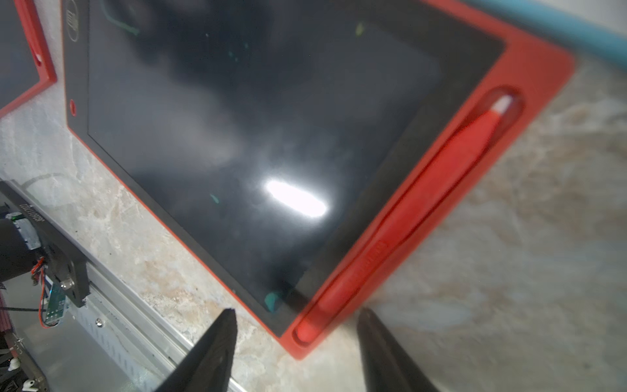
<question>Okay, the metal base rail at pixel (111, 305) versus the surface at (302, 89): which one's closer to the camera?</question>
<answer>That's the surface at (302, 89).</answer>
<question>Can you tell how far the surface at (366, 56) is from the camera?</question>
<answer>Estimated at 69 mm.</answer>
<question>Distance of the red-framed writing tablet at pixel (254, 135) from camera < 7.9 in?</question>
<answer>Yep.</answer>
